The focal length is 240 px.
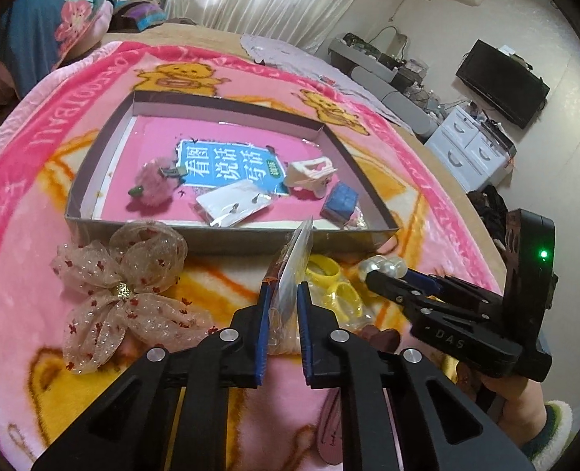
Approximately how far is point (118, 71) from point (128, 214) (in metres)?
0.410

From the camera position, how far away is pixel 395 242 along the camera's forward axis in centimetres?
29.8

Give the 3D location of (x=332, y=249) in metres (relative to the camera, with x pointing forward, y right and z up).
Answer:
(0.222, 0.040, -0.013)

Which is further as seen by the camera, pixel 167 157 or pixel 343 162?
pixel 343 162

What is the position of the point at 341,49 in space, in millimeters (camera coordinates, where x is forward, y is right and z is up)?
(2085, 623, 2162)

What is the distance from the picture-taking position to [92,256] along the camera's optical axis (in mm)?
101

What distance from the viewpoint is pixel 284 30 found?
1.915 metres

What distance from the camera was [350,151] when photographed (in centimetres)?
42.5

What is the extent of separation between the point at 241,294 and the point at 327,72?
1.208 meters

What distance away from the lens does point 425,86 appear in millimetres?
1670

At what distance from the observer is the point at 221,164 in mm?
239

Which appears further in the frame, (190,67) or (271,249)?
(190,67)

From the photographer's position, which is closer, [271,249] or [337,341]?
[337,341]

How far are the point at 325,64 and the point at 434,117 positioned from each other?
0.939 metres

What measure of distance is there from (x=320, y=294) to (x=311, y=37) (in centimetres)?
302.7

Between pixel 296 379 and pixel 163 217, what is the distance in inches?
6.30

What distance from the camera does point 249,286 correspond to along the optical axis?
17.2 cm

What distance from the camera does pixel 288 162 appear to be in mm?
300

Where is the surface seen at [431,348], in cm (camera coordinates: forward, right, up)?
(20.4, 15.6, -12.4)

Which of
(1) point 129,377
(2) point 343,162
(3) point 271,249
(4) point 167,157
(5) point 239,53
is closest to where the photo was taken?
(1) point 129,377

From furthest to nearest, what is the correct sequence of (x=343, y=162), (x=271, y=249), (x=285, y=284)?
(x=343, y=162)
(x=271, y=249)
(x=285, y=284)

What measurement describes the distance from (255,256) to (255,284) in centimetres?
2.5

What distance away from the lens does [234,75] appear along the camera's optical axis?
464 mm
